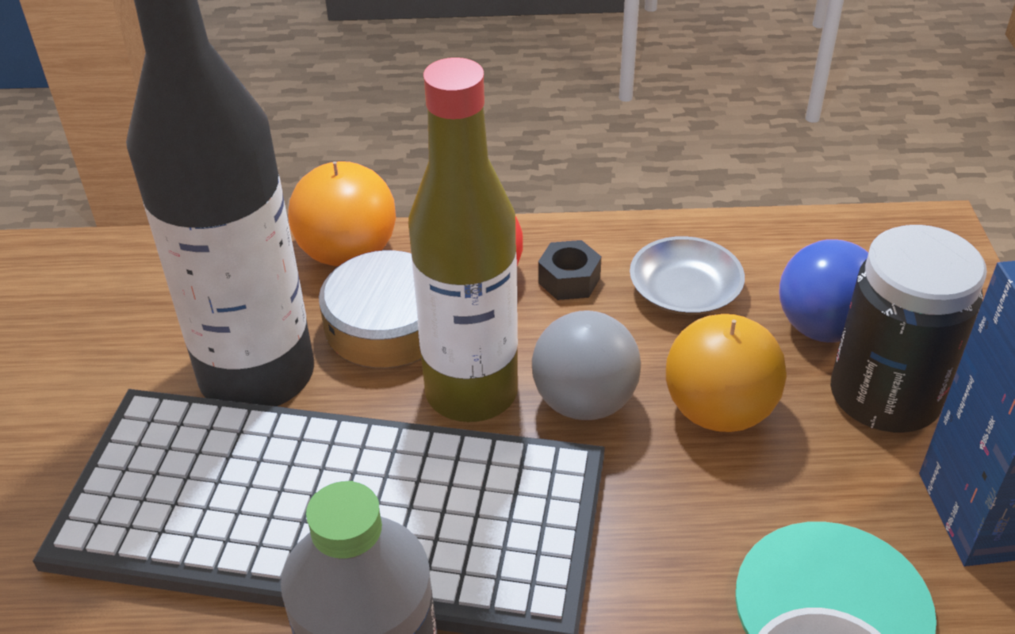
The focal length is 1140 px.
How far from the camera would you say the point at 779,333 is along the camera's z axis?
764mm

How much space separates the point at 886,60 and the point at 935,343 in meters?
1.996

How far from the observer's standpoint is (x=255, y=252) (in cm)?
64.1

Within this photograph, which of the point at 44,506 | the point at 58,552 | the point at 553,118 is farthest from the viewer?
the point at 553,118

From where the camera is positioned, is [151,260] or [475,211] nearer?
[475,211]

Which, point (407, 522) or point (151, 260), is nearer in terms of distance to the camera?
point (407, 522)

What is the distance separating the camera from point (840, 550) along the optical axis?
0.634m

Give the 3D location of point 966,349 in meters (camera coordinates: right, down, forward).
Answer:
(0.241, 0.017, 0.602)

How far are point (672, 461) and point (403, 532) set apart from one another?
9.07 inches

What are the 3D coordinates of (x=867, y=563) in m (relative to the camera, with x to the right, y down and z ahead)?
(0.198, 0.135, 0.628)

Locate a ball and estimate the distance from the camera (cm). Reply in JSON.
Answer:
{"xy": [821, 288], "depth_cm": 71.4}

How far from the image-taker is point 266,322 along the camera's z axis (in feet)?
2.219

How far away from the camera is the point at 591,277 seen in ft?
2.563

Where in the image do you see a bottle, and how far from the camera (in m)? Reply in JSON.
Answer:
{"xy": [463, 255], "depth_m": 0.617}

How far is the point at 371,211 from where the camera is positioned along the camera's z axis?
0.779 meters

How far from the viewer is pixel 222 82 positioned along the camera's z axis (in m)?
0.589

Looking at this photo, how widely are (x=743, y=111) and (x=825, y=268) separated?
168.8 cm

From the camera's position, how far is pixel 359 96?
2.398 metres

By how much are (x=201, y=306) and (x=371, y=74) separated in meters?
1.877
